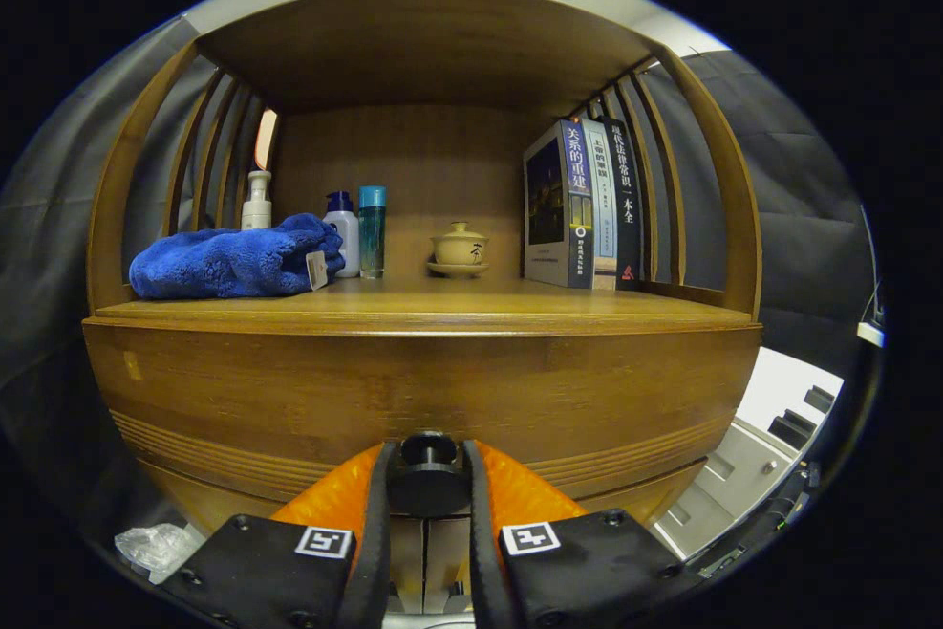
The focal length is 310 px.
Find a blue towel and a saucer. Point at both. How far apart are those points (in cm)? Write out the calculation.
Blue towel: pixel (223, 262), depth: about 18.6 cm
Saucer: pixel (456, 270), depth: about 42.5 cm
Gap across the image: about 18.9 cm
Depth gap = 42.5 - 18.6 = 23.9 cm
Distance = sqrt(gap across the image^2 + depth gap^2) = sqrt(18.9^2 + 23.9^2) = 30.5 cm
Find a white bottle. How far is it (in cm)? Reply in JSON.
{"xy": [341, 217], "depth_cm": 40.8}
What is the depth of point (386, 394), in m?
0.15
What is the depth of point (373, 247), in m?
0.43
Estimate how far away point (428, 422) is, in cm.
15.4
